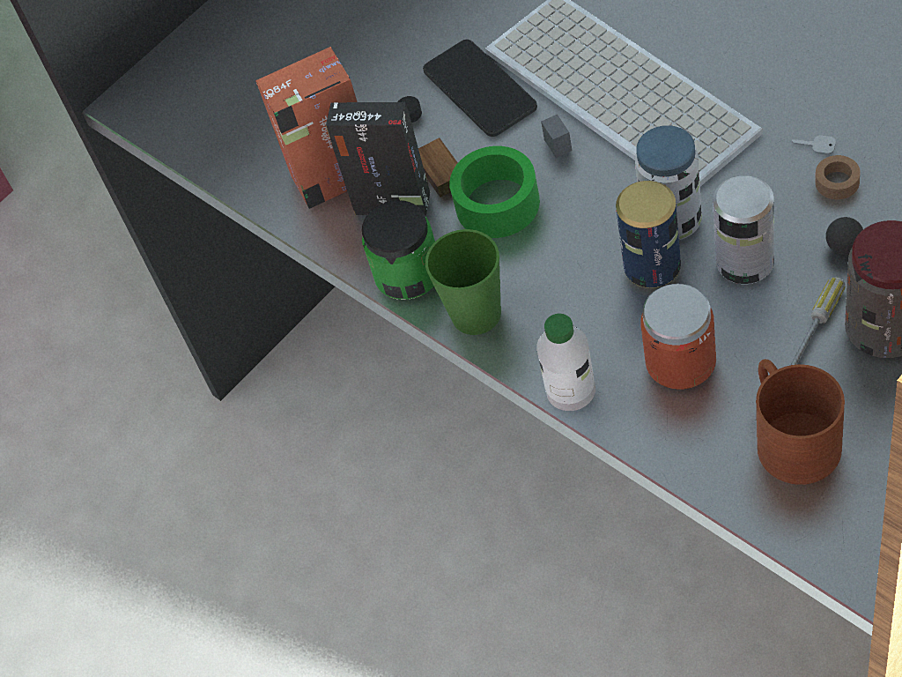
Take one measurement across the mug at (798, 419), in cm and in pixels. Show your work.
Real size ≈ 12.5 cm
Endpoints: (795, 483), (802, 365)
Size in pixels = √((802 − 795)² + (483 − 365)²) = 118 px
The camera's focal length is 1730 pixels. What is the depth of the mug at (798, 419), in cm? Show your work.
Depth = focal length × real size ÷ size in pixels = 1730 × 12.5 ÷ 118 = 183.3 cm
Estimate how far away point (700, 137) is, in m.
2.080
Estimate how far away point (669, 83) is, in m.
2.136
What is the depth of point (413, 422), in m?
2.793
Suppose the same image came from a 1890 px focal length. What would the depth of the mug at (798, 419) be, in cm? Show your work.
Depth = focal length × real size ÷ size in pixels = 1890 × 12.5 ÷ 118 = 200.2 cm
